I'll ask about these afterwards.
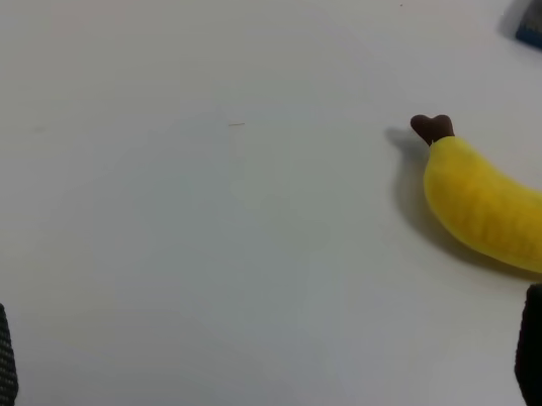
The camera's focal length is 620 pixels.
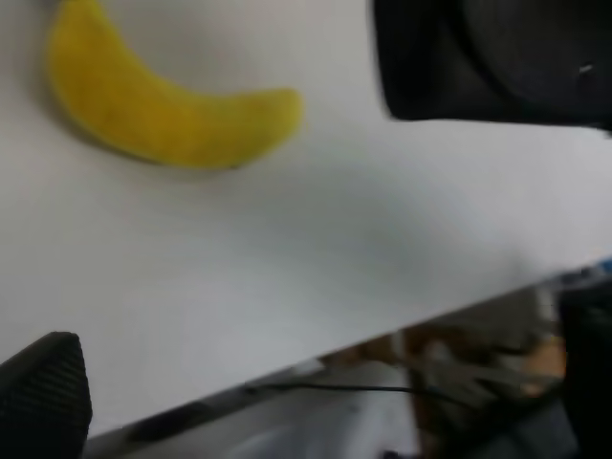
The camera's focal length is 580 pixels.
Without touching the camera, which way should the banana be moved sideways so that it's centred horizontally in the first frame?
Left.

